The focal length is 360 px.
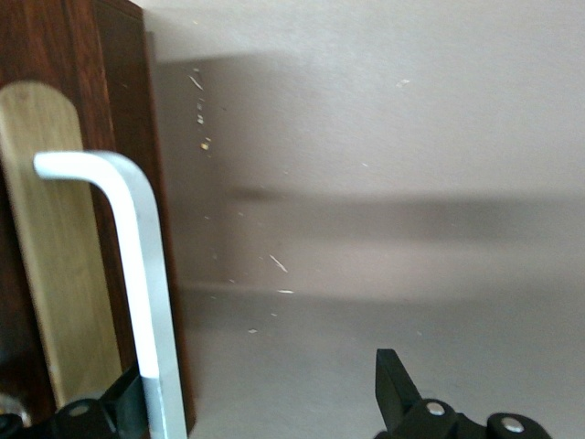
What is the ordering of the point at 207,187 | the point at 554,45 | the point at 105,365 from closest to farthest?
the point at 105,365, the point at 554,45, the point at 207,187

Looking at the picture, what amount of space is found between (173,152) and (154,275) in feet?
0.54

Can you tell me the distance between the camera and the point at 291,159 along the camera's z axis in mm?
247

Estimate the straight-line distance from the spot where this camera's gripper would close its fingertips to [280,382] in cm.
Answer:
14.8

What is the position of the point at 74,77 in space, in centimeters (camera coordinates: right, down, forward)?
(-11.5, -7.6, 18.3)

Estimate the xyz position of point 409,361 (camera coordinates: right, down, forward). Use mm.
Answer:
(85, 104, 265)

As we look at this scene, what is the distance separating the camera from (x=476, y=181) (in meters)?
0.22

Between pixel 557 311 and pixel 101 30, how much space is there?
1.092 ft

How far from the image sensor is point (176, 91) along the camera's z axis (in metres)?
0.25

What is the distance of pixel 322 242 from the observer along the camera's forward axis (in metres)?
0.26

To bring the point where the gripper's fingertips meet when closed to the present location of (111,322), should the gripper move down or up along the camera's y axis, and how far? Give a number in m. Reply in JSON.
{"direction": "up", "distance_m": 0.019}

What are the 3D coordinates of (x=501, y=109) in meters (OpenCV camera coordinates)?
(0.124, -0.069, 0.211)

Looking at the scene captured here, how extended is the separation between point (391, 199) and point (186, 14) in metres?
0.19

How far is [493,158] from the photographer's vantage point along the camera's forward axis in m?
0.22

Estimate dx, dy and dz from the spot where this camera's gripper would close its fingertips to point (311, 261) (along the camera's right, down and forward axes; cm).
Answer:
(2.2, -3.4, 9.8)

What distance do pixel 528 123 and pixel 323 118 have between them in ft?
0.41

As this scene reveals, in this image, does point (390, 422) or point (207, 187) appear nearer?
point (390, 422)

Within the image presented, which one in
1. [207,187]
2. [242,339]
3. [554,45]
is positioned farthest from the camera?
[242,339]

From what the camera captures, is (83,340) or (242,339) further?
(242,339)

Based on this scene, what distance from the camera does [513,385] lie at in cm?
25.1

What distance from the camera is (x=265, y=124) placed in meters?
0.24

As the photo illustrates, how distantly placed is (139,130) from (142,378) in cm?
17.1

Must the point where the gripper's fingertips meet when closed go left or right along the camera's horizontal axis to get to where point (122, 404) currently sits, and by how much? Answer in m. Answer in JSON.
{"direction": "left", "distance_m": 0.046}

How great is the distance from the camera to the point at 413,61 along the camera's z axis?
215 millimetres

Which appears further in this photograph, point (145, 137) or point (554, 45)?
point (145, 137)

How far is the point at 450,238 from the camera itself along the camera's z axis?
23.6cm

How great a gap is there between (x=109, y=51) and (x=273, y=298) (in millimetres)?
198
